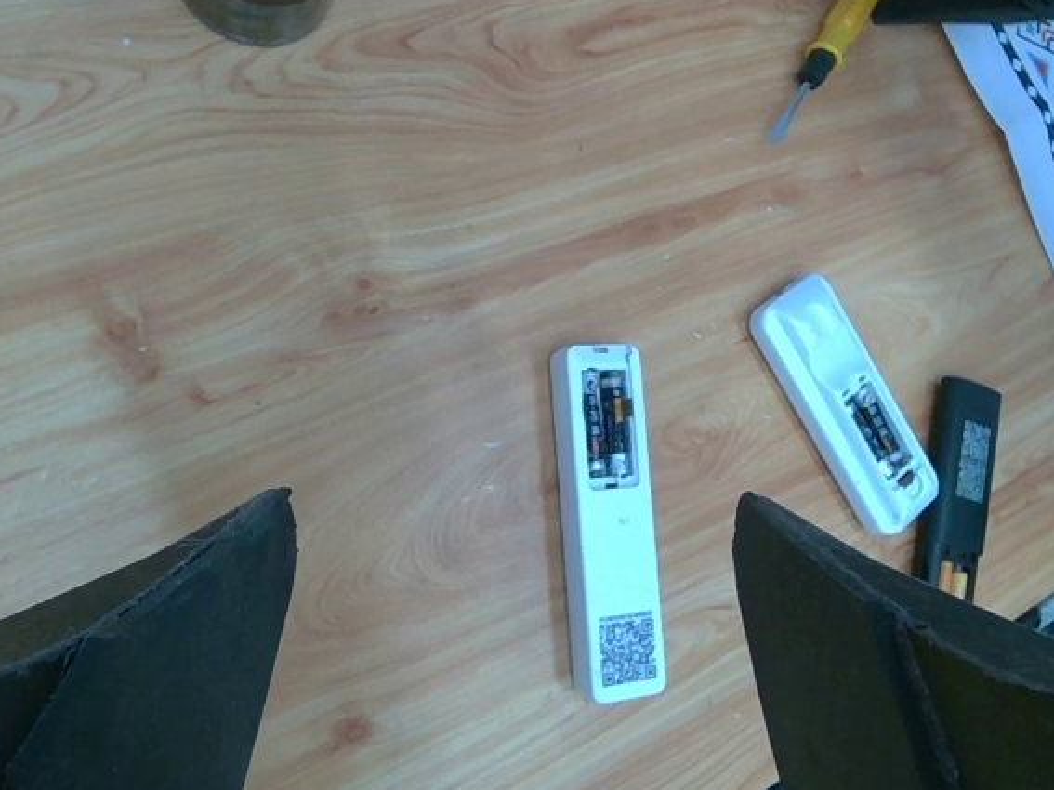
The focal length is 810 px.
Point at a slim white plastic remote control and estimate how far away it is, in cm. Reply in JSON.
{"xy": [606, 515], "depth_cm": 33.5}
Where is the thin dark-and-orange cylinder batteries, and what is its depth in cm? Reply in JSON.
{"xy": [610, 422], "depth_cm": 34.1}
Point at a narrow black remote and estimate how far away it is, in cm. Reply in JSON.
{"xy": [960, 469], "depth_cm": 41.6}
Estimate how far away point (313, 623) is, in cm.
31.0
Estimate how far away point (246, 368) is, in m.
0.311
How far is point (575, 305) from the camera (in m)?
0.364
